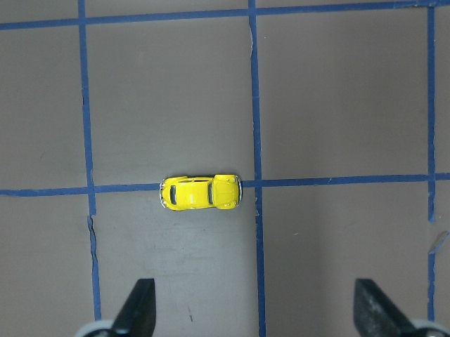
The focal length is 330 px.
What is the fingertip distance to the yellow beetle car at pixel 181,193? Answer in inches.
11 inches

